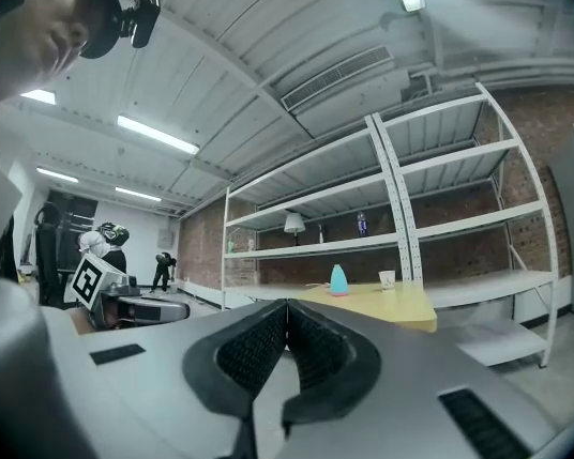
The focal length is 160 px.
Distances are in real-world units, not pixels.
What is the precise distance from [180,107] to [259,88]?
1.184 m

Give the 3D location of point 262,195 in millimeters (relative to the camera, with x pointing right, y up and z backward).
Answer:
(-341, 480, -2225)

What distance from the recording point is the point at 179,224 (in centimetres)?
554.1

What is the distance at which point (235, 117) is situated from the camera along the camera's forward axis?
1.945m

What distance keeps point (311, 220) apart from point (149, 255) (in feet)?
18.364

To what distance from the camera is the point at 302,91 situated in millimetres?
1429

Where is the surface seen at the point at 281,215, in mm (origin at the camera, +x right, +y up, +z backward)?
(-67, 154, -1791)

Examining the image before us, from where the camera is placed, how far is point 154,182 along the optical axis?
3386mm

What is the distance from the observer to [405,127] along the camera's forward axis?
96.9cm

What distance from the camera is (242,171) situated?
335.4 centimetres

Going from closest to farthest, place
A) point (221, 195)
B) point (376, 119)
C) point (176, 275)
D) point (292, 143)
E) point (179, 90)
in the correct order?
point (376, 119) → point (179, 90) → point (292, 143) → point (221, 195) → point (176, 275)

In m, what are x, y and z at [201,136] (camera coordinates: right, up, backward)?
(-1.394, 1.502, -2.220)

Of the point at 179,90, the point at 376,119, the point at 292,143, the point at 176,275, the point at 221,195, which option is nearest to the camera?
the point at 376,119

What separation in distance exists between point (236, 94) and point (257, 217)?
5.186ft

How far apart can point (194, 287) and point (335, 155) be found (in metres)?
4.459

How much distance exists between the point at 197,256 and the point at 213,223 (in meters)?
1.142

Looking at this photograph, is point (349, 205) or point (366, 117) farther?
point (349, 205)

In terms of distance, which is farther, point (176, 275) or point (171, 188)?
point (176, 275)

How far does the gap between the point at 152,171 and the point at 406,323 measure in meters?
4.519

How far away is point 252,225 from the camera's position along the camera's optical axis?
2165mm

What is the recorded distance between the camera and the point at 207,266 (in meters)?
3.590

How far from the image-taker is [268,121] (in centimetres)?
207.7

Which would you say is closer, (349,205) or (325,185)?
(349,205)
